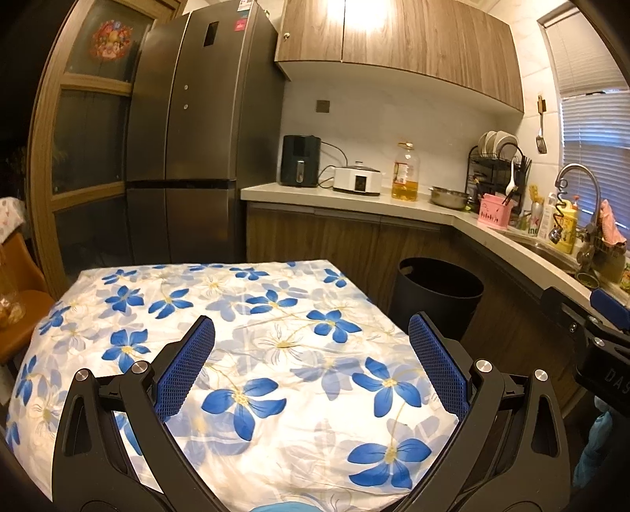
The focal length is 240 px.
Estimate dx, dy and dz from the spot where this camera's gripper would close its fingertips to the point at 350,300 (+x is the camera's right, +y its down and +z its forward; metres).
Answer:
(0.086, 0.078, 0.402)

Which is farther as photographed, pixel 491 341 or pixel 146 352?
pixel 491 341

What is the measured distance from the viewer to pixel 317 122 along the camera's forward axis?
142.3cm

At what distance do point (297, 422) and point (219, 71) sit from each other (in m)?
1.176

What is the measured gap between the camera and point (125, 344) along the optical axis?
0.270 metres

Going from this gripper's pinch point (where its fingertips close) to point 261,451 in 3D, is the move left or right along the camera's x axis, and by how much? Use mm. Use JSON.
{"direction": "left", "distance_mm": 55}

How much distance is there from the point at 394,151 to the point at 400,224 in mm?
681

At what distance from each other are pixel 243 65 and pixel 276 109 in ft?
1.763

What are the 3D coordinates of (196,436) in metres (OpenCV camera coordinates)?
(-0.127, 0.203, 0.179)

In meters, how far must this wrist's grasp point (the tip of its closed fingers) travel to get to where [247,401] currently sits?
0.211

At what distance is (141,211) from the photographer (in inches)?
40.57

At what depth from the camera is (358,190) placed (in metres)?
1.210

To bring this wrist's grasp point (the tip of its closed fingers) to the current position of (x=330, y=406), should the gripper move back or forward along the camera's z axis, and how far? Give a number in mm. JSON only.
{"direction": "forward", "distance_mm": 132}

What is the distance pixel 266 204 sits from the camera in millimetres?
1071

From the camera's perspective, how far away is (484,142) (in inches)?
42.41

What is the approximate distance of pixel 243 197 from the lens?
104.9cm

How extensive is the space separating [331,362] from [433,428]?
0.184 m

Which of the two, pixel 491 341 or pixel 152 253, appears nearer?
pixel 491 341

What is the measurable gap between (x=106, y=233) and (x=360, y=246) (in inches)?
54.69

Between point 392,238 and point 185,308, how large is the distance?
890mm

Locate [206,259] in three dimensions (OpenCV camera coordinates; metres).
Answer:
(-0.505, 0.042, 1.061)

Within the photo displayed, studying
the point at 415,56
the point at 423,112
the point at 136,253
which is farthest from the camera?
the point at 423,112

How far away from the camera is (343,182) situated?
123.7 centimetres

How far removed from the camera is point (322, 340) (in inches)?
14.94

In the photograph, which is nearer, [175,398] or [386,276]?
[175,398]

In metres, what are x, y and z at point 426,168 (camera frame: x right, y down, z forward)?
(0.760, -0.550, 1.415)

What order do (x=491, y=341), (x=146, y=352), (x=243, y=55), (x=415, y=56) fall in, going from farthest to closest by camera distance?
(x=415, y=56) > (x=243, y=55) > (x=491, y=341) > (x=146, y=352)
